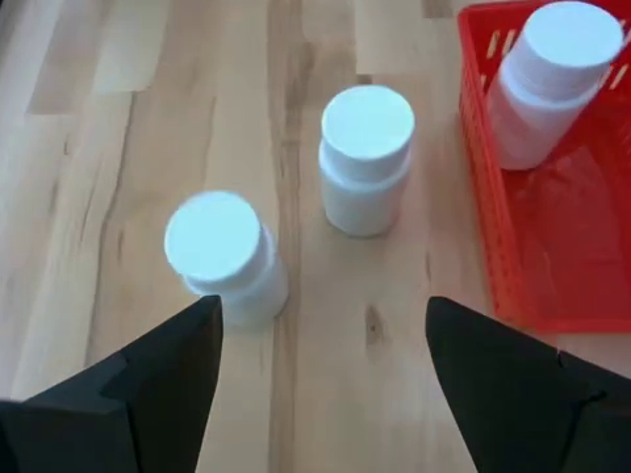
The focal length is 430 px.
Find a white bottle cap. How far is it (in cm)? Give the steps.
Position in the image: (568, 45)
Edge pixels: (525, 23), (602, 74)
Span in the image = √((602 − 525)² + (74 − 23)²) = 92 px
Real span ≈ 3.6 cm
Distance = focal length × real span ÷ span in the image = 430 × 3.6 ÷ 92 = 16.8 cm
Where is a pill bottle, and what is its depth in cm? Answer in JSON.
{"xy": [224, 258], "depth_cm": 14.8}
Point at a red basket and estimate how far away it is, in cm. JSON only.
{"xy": [592, 221], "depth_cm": 21.0}
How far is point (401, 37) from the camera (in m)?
0.270
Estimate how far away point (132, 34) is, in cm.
29.9
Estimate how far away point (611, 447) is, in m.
0.053
